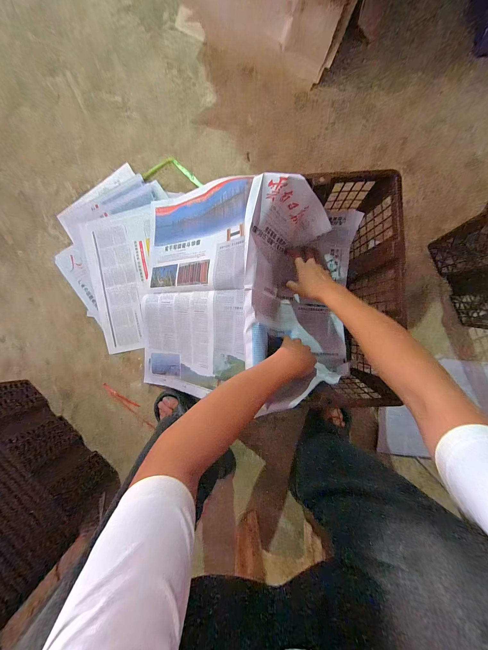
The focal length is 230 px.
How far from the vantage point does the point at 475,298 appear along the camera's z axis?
642 millimetres

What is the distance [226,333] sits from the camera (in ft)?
1.757

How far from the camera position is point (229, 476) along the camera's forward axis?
684 mm

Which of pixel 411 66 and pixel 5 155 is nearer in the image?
pixel 411 66

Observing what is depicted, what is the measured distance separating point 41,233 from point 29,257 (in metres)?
0.080

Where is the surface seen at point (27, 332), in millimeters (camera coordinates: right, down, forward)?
(-655, 23, 700)

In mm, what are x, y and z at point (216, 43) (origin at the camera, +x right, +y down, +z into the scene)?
(-76, -788, 646)

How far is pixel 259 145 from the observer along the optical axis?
0.656 metres

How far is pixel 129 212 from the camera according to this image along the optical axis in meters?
0.669

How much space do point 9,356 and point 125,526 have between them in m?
0.784

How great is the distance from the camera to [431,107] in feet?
2.061

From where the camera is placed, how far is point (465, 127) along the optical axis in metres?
0.634

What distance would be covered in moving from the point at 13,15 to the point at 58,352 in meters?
1.009

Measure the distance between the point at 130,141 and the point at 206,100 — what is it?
0.252m

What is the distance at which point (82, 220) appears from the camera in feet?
2.218

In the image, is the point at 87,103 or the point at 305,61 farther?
the point at 87,103

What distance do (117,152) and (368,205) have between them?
717 millimetres

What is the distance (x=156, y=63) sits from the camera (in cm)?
66.7

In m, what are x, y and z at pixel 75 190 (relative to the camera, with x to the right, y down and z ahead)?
(-0.503, -0.401, 0.690)

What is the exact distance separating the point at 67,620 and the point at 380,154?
0.973 metres

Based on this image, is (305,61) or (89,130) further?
(89,130)
